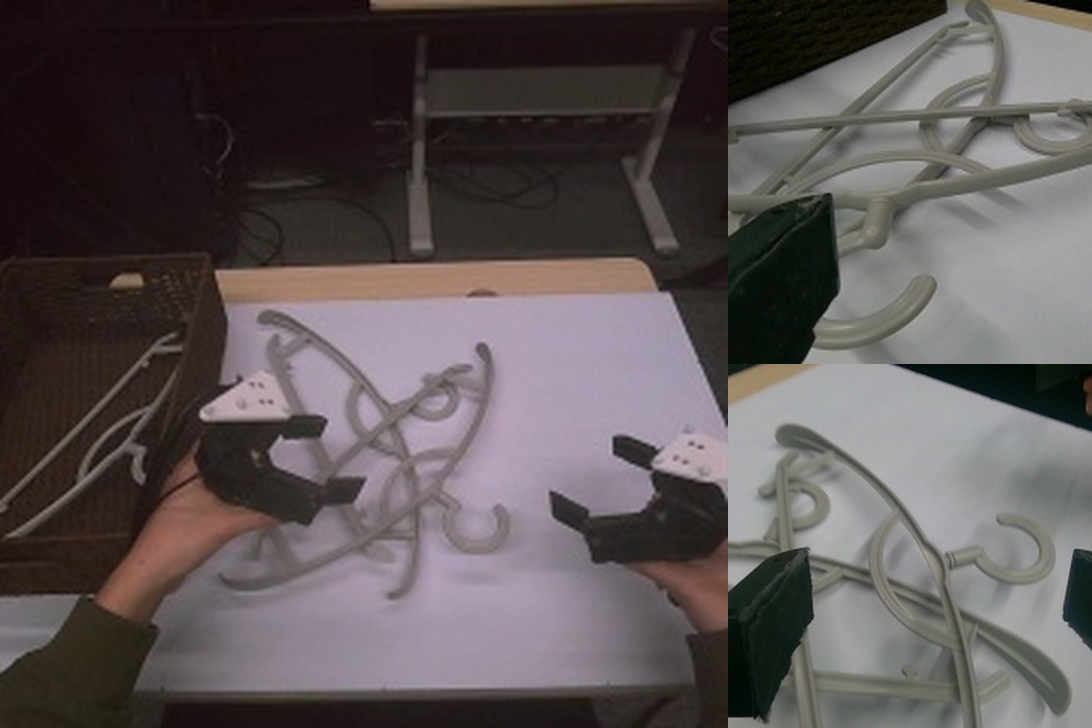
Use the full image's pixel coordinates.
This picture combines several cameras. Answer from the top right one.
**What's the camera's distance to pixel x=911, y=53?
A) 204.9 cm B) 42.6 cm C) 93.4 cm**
B

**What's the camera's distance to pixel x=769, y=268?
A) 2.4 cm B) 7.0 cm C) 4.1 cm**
B

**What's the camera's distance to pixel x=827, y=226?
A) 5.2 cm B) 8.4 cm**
B

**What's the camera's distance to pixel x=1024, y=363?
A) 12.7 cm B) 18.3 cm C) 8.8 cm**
B

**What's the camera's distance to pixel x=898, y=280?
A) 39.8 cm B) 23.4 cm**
B

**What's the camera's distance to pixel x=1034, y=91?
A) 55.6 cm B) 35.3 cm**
B

